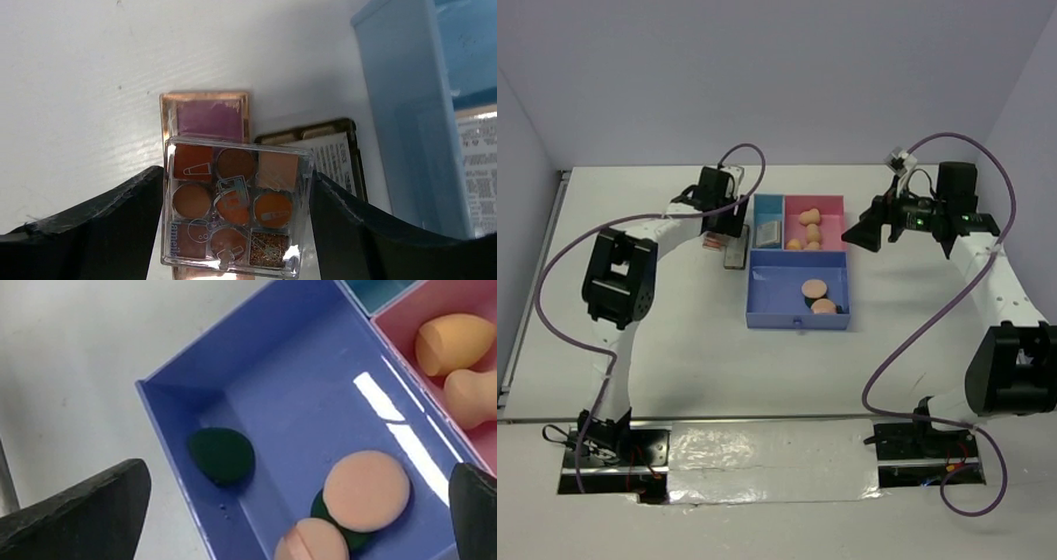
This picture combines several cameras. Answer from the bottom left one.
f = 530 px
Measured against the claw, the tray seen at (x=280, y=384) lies left.
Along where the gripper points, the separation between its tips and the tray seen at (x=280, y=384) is 0.210 meters.
